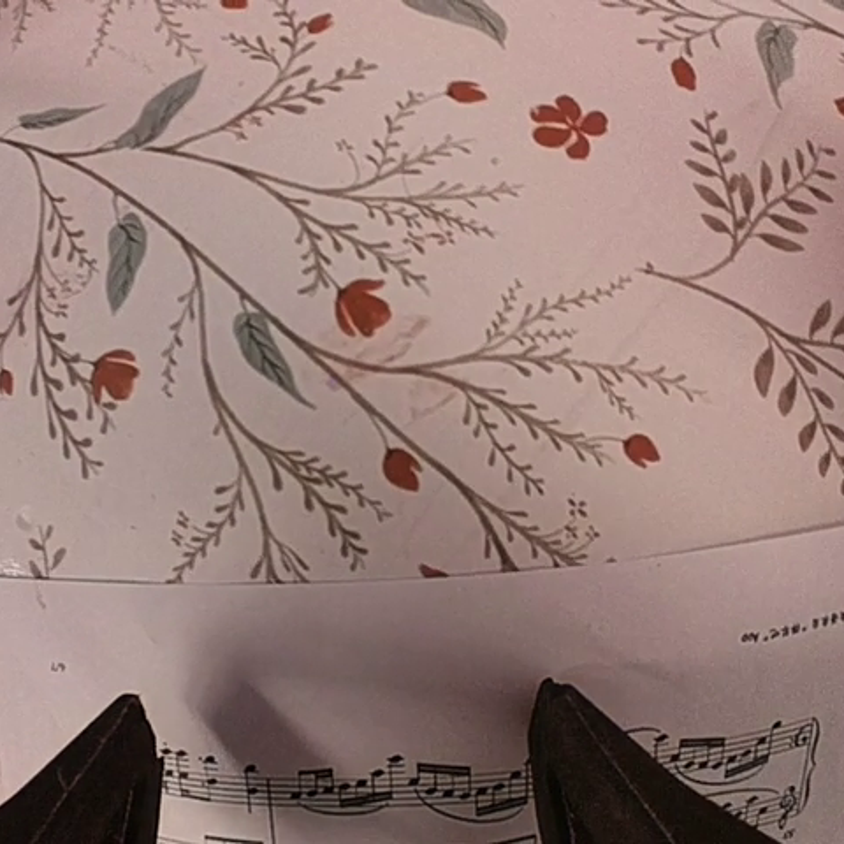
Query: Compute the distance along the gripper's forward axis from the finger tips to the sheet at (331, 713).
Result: 0.3 inches.
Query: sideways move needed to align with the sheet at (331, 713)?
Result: Left 0.1 inches.
